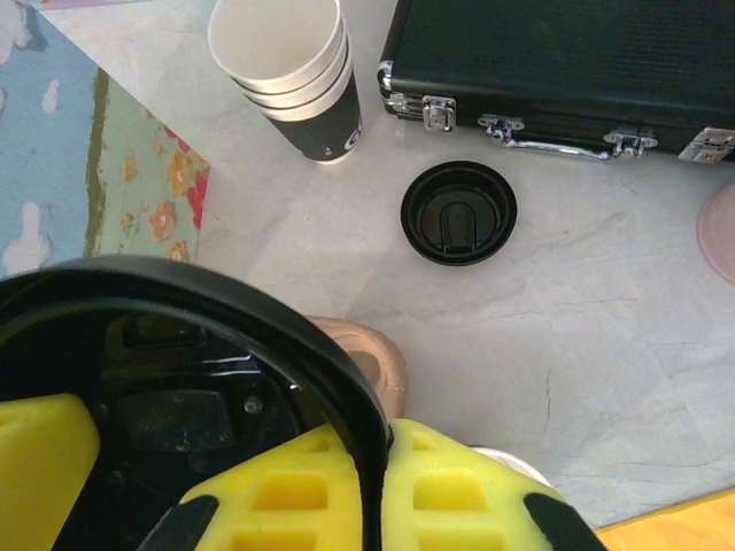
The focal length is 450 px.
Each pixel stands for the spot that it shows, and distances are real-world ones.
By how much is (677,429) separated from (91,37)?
680 mm

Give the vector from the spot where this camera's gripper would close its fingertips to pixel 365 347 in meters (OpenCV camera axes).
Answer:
(0.001, 0.010, 0.195)

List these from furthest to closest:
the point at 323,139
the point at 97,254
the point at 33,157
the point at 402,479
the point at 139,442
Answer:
the point at 323,139 → the point at 97,254 → the point at 33,157 → the point at 139,442 → the point at 402,479

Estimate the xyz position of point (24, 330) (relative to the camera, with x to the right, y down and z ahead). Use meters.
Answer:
(-0.056, 0.009, 0.074)

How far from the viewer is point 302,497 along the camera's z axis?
7.1cm

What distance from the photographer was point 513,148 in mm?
383

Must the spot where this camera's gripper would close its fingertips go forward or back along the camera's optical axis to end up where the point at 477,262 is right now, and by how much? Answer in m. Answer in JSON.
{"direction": "forward", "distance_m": 0.253}

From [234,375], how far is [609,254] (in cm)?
33.6

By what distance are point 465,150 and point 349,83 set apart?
123mm

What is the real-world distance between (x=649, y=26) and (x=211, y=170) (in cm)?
37.6

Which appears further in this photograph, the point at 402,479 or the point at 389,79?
the point at 389,79

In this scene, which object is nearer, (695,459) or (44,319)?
(44,319)

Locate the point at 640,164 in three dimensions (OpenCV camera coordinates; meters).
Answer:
(0.224, -0.091, 0.360)

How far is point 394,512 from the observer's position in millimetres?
59

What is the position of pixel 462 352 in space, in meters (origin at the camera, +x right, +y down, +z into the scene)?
(0.079, 0.060, 0.356)

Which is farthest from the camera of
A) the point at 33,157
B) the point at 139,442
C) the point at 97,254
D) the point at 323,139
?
the point at 323,139

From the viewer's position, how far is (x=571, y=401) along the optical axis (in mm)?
333

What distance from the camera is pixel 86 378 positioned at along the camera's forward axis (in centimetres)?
9.8

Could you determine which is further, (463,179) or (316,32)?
(463,179)

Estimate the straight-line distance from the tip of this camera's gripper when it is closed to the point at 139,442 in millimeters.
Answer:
57

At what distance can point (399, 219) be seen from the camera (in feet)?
1.277

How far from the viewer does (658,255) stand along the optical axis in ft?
1.126

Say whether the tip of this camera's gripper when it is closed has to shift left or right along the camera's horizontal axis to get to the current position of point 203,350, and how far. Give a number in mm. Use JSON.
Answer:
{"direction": "left", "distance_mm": 35}

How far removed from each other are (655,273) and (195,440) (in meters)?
0.354

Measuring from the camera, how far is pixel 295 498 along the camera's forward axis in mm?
71

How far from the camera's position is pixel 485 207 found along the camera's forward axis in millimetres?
370

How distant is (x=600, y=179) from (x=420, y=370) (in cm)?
21.2
